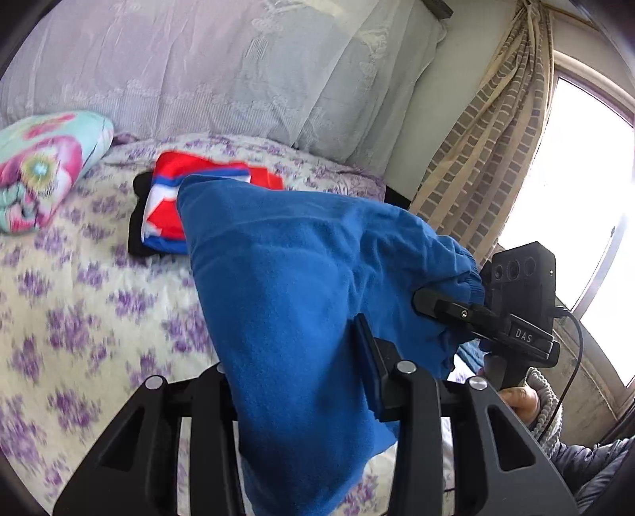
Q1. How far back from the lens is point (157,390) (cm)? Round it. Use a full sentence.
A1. Point (157,390) appears at a camera distance of 6 centimetres.

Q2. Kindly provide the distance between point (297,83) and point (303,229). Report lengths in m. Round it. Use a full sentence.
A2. From point (297,83) to point (303,229) it is 0.71 metres.

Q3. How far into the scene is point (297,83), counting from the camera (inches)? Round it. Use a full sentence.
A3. The camera is separated from point (297,83) by 23 inches.

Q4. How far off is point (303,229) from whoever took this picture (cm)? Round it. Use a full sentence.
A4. The estimated depth of point (303,229) from the camera is 11 centimetres.

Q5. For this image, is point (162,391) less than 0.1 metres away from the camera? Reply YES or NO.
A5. YES

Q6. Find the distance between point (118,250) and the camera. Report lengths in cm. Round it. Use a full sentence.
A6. Looking through the camera, point (118,250) is about 28 centimetres away.

